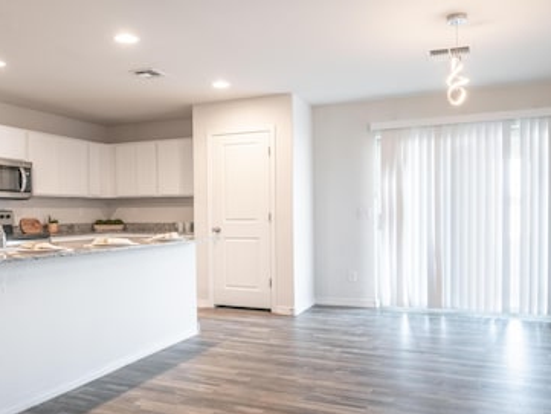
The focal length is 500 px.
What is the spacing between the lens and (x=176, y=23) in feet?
11.7

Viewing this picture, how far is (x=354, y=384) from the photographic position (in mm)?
3345

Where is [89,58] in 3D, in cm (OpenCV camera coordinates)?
(-158, -125, 425)

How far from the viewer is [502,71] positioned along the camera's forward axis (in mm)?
4935

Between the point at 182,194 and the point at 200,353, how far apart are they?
9.71 feet

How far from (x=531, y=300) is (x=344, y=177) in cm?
248

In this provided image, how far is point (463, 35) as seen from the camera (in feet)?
12.9

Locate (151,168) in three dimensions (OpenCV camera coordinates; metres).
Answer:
(-1.67, -0.51, 6.73)

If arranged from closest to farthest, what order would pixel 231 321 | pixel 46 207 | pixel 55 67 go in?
pixel 55 67 → pixel 231 321 → pixel 46 207

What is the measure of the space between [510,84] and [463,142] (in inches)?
29.6

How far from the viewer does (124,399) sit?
10.1ft

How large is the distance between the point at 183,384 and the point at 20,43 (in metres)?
2.84

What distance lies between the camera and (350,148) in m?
6.22

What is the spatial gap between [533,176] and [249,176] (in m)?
3.08

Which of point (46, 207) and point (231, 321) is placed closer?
point (231, 321)

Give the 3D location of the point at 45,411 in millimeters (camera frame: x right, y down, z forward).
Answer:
(-1369, 1214, 2888)

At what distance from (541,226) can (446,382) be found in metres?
2.79

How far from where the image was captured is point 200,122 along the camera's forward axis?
6.12m

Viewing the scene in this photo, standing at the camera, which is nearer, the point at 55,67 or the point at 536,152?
the point at 55,67

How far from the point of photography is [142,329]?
158 inches

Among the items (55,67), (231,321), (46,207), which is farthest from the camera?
(46,207)

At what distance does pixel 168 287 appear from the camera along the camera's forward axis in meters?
4.38
